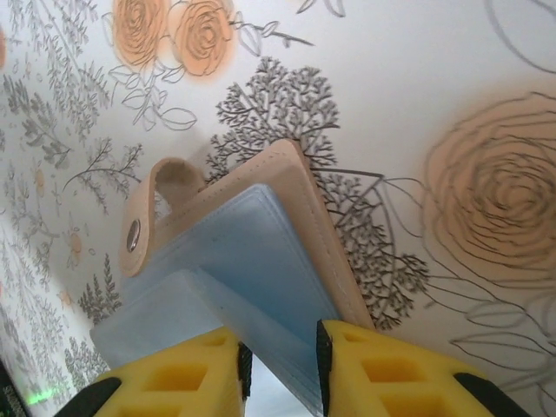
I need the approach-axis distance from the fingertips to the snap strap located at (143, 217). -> roughly 1.0 in
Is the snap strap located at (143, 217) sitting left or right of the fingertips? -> left
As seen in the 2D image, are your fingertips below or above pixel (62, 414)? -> above
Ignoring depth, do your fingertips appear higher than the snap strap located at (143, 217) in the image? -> no
